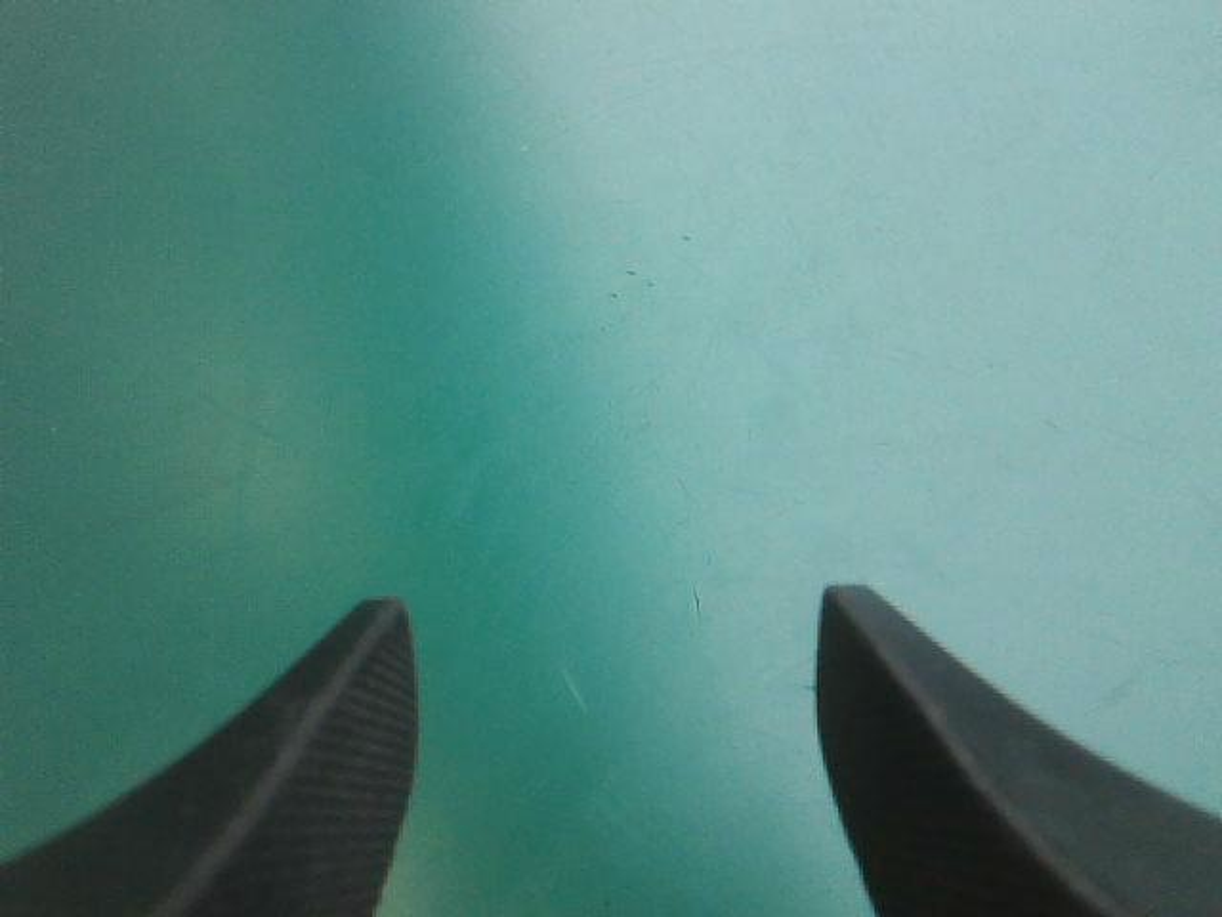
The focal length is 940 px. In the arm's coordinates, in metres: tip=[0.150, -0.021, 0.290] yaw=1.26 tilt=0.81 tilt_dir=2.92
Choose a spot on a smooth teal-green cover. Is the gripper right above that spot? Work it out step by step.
Smooth teal-green cover: pixel (592, 329)
Going straight down, the gripper lands at: (676, 785)
Error right in the image ≈ -0.025 m
Error up in the image ≈ 0.181 m
Image right, in the arm's axes = (cos(yaw), sin(yaw)) = (cos(1.26), sin(1.26)) = (0.306, 0.952)
Image up, in the arm's axes = (-sin(yaw), cos(yaw)) = (-0.952, 0.306)
Move = error right × image right + error up × image up = -0.025 × (0.306, 0.952) + 0.181 × (-0.952, 0.306) = (-0.180, 0.032) m
Target = tip + move = (0.150, -0.021) + (-0.180, 0.032) = (-0.030, 0.011) m
Distance to move = √((-0.180)² + 0.032²) = 0.183 m
Lined up (within 0.02 m)? 0.183 ≥ 0.02, so no
